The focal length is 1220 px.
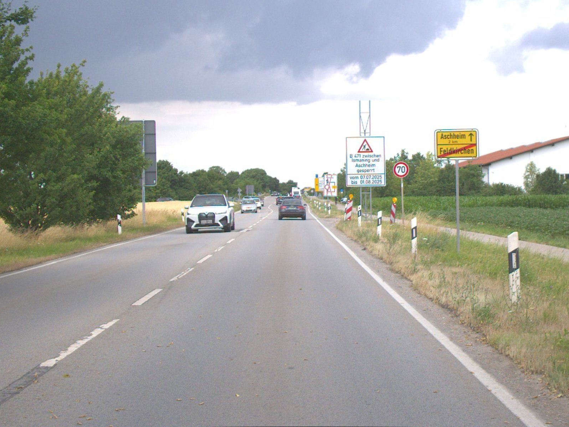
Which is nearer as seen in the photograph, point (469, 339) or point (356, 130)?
point (469, 339)

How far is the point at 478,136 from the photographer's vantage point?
26970mm

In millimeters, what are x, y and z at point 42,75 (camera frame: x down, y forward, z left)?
(-4082, 36337, 7204)

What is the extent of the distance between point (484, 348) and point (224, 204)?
41.7 m

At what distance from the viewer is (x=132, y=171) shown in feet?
175

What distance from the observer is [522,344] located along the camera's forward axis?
11.6m

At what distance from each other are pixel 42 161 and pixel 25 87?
2.29 meters

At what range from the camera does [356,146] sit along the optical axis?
60.8 m

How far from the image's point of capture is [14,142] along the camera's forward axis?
34.1 m

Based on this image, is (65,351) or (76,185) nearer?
(65,351)

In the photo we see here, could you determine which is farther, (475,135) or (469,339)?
(475,135)

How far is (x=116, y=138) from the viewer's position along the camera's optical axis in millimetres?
45629

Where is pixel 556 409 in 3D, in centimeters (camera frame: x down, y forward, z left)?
(140, 871, -195)

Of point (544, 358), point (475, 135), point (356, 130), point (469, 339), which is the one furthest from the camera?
point (356, 130)

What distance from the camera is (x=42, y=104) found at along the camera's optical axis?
119 ft

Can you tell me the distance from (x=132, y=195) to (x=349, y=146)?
1209cm

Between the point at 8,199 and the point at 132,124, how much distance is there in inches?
778

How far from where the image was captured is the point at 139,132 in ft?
175

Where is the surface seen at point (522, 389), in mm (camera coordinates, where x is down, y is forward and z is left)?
(1405, 9755, -1908)

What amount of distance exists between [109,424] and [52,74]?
37946 mm

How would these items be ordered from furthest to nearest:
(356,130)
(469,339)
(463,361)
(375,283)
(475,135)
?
1. (356,130)
2. (475,135)
3. (375,283)
4. (469,339)
5. (463,361)

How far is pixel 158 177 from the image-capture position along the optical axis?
65.6 m

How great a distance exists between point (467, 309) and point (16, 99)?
22829mm
